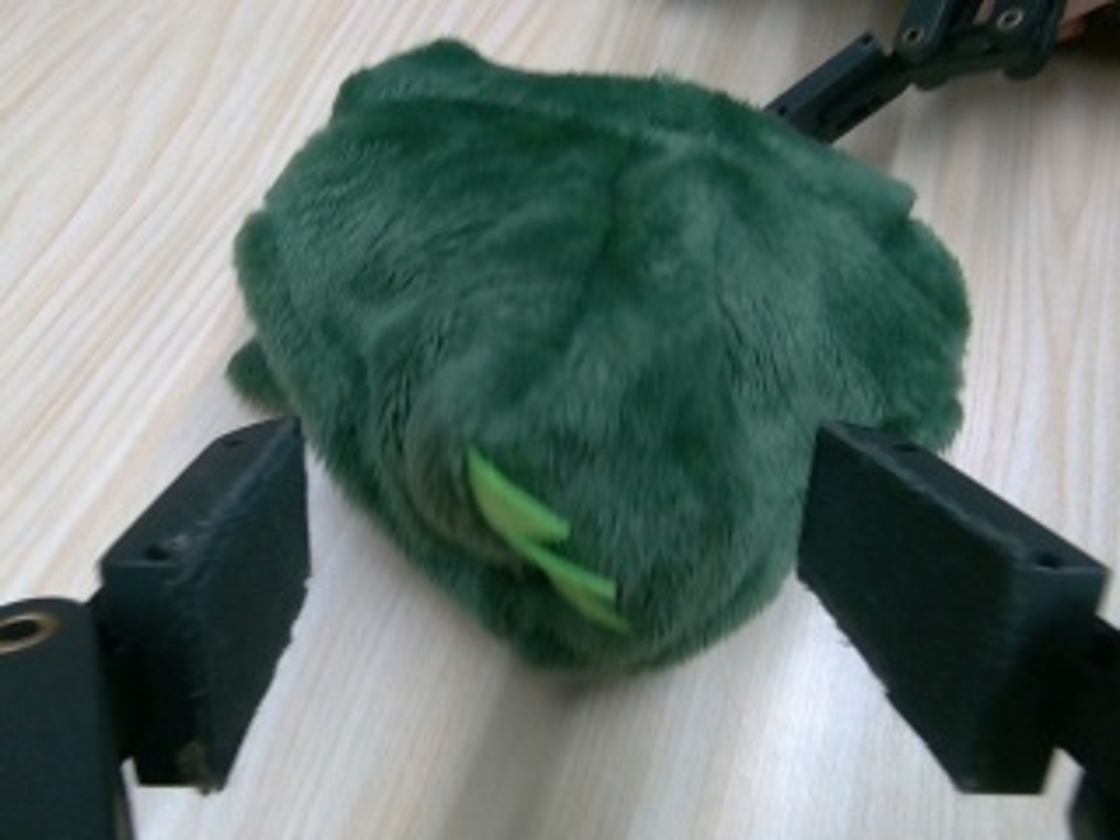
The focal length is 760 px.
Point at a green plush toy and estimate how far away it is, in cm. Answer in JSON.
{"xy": [586, 281], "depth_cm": 14.2}
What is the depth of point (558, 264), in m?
0.14
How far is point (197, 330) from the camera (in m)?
0.21
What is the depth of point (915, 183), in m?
0.24
